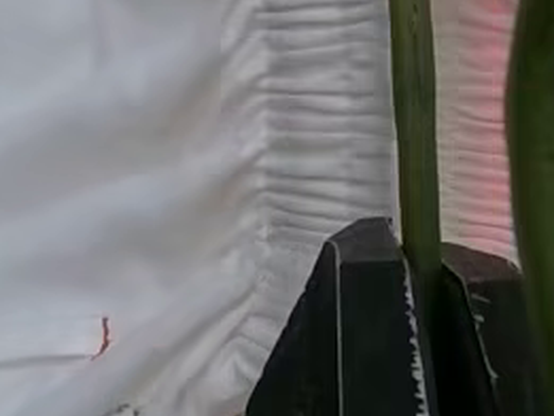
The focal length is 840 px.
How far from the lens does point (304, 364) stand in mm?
67

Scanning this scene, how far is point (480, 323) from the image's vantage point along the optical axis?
0.219 ft

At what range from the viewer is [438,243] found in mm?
80

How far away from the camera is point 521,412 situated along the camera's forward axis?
61 millimetres

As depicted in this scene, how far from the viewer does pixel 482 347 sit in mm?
65

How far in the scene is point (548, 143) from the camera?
5.8 cm

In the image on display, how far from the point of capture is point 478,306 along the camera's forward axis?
0.222ft

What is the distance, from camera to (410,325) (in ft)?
0.22
